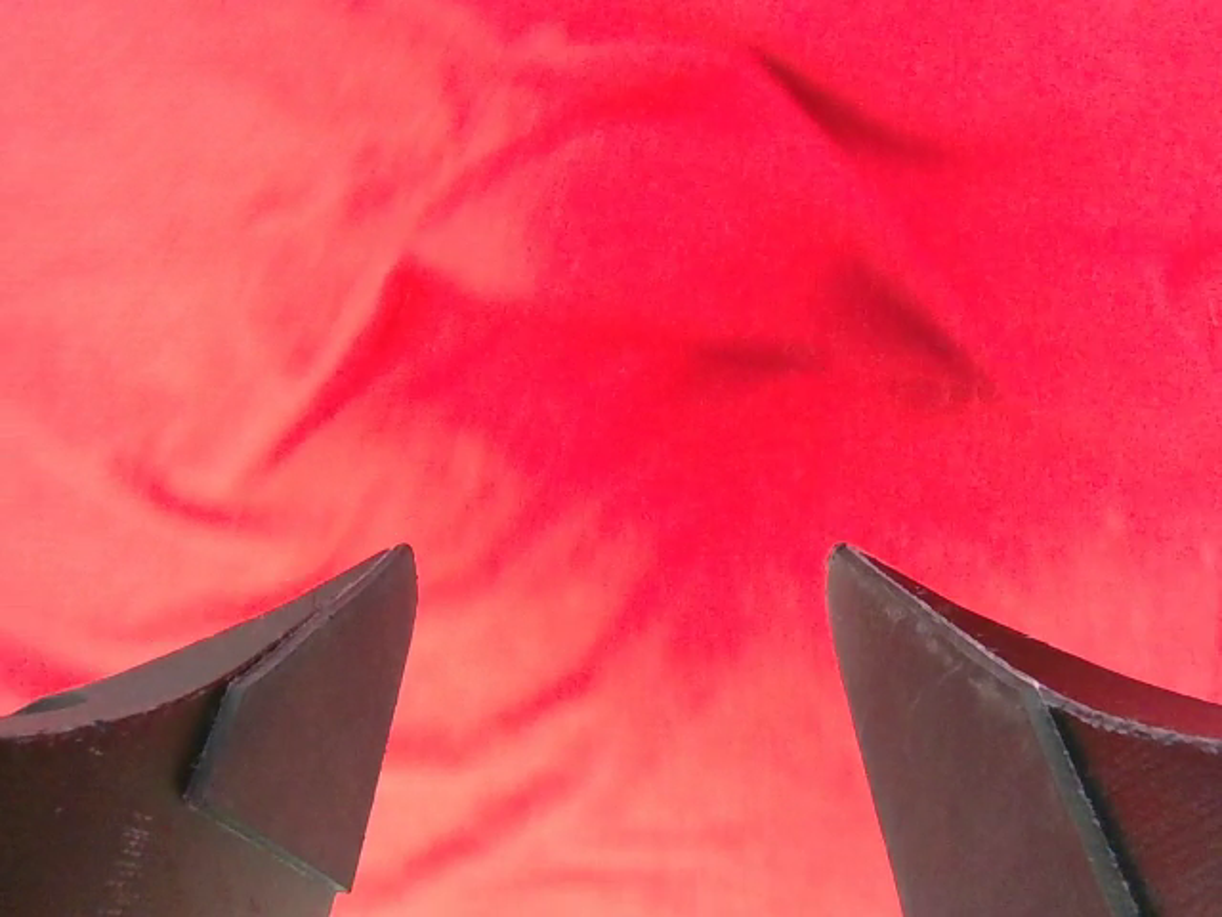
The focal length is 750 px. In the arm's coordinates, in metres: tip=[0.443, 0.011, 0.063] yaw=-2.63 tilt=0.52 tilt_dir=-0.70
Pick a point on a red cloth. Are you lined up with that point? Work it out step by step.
Red cloth: at (621, 306)
Spot straight below the gripper: (660, 461)
Gap right in the picture ≈ -0.009 m
Gap up in the picture ≈ 0.041 m
Picture right, in the arm's axes = (cos(yaw), sin(yaw)) = (cos(-2.63), sin(-2.63)) = (-0.872, -0.490)
Picture up, in the arm's axes = (-sin(yaw), cos(yaw)) = (0.490, -0.872)
Move = gap right × picture right + gap up × picture up = -0.009 × (-0.872, -0.490) + 0.041 × (0.490, -0.872) = (0.028, -0.031) m
Target = tip + move = (0.443, 0.011) + (0.028, -0.031) = (0.471, -0.020) m
Distance to move = √(0.028² + (-0.031)²) = 0.042 m
Lined up (within 0.02 m)? 0.042 ≥ 0.02, so no
